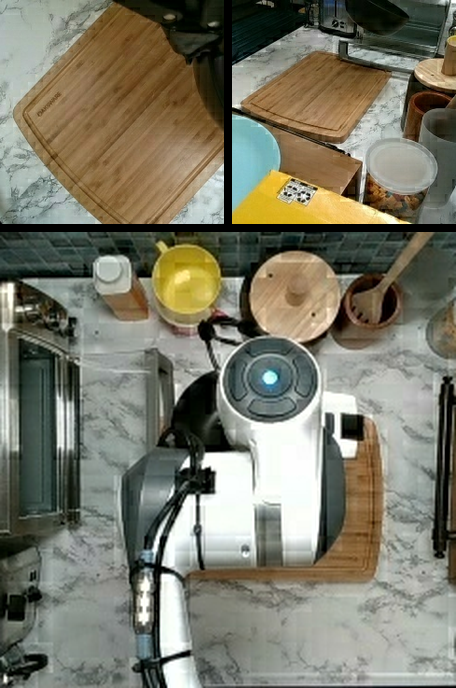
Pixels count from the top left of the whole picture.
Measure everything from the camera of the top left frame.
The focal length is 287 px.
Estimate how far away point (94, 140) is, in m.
0.442
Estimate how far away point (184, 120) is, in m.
0.433
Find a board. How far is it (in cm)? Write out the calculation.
Location: (123, 126)
Edge pixels: (61, 59), (198, 189)
Apparent size = √((198 - 61)² + (189 - 59)²) = 189 px
Actual size ≈ 29.6 cm
Distance from the camera = focal length · actual size / apparent size = 287 · 29.6 / 189 = 44.9 cm
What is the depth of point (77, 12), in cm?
49.5
